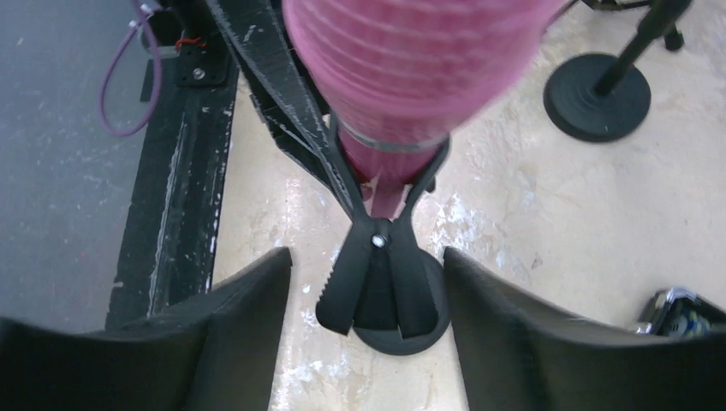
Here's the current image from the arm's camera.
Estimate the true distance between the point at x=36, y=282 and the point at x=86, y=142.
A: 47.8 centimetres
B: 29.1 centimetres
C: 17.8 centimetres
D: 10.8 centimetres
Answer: C
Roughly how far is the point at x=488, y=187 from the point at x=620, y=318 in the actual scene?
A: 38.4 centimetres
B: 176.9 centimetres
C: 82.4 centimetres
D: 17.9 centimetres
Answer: D
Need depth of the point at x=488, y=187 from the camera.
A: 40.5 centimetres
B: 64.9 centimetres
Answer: A
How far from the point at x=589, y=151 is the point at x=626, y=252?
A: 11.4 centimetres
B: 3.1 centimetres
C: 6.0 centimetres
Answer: A
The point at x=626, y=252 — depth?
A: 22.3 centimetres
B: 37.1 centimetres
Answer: B
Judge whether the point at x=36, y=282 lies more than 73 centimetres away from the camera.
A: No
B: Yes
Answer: A
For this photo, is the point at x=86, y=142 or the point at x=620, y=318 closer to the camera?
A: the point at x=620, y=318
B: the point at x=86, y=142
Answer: A
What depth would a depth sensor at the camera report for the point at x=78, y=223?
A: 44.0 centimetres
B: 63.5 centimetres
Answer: A
